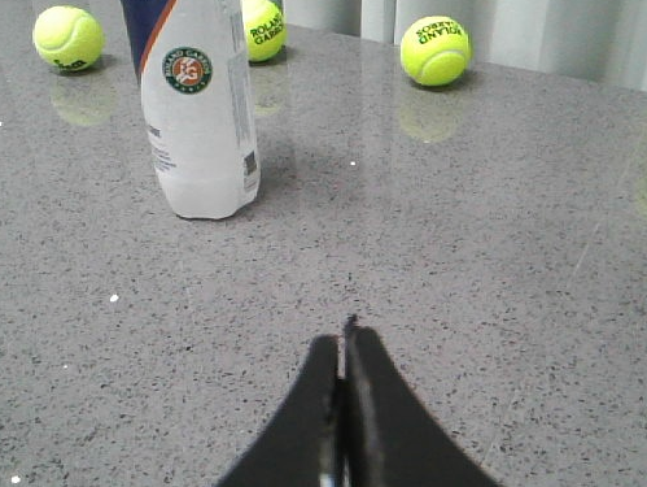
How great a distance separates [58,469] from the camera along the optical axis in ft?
1.00

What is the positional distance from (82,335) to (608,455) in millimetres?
280

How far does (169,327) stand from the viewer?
1.221 feet

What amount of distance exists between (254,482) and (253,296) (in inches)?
12.62

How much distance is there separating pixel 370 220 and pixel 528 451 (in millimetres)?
196

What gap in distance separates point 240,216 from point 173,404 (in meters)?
0.16

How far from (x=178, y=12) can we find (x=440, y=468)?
1.093 feet

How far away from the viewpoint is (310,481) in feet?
0.23

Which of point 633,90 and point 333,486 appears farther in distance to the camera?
point 633,90

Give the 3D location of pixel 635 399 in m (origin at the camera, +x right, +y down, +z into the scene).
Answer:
(0.156, 0.077, 0.325)

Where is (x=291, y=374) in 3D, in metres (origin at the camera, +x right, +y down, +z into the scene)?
(-0.017, 0.069, 0.343)

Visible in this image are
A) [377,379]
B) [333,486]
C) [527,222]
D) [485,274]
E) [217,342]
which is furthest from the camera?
[527,222]

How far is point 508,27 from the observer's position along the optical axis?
66.4 centimetres

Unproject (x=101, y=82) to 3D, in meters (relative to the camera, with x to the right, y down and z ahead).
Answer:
(-0.224, -0.163, 0.644)

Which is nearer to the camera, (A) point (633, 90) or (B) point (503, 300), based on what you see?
(B) point (503, 300)

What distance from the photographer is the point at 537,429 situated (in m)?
0.31

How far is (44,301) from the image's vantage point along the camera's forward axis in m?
0.39

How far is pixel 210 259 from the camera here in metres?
0.42

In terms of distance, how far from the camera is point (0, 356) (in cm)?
35.8

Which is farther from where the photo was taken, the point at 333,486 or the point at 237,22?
the point at 237,22

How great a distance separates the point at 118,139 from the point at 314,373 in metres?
0.50

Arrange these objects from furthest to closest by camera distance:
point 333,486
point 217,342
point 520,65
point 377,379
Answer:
1. point 520,65
2. point 217,342
3. point 377,379
4. point 333,486

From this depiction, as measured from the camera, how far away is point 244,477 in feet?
0.24
